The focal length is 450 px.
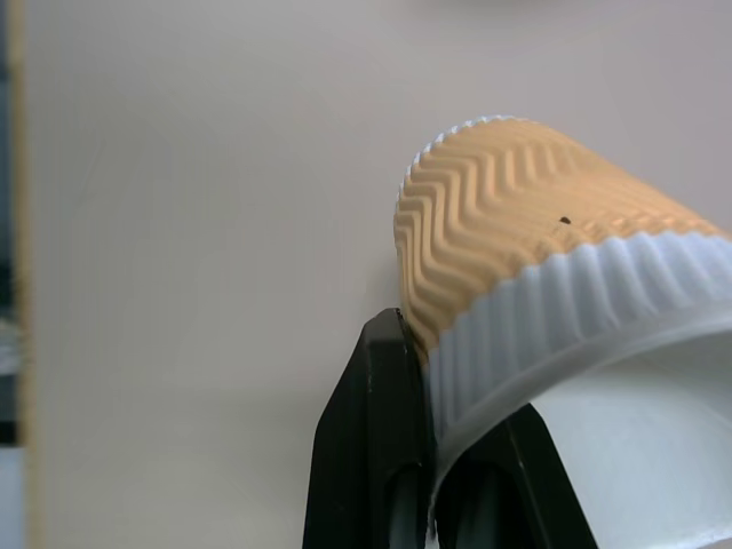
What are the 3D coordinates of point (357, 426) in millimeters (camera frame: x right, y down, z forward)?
(0, 20, 62)

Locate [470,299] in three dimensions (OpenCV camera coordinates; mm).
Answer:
(16, 3, 64)

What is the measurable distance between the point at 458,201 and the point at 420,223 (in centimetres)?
1.1

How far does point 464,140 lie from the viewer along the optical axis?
4.02 inches

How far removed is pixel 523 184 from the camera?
7.7 cm

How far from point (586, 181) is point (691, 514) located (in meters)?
0.08

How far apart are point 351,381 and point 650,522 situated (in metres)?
0.08

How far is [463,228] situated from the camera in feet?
0.25

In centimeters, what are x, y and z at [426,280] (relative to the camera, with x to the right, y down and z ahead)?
(1.1, 0.1, 7.5)

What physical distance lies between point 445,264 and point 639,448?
7.1cm

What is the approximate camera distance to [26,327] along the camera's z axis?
7.41 inches

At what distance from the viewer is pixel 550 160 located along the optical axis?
82 mm

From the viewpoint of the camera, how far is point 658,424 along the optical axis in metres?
0.10

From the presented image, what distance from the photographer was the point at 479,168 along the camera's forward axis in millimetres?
88

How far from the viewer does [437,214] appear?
8.6 centimetres

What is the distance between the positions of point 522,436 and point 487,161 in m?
0.05

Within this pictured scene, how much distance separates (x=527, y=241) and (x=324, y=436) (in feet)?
0.13

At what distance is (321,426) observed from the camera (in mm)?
65
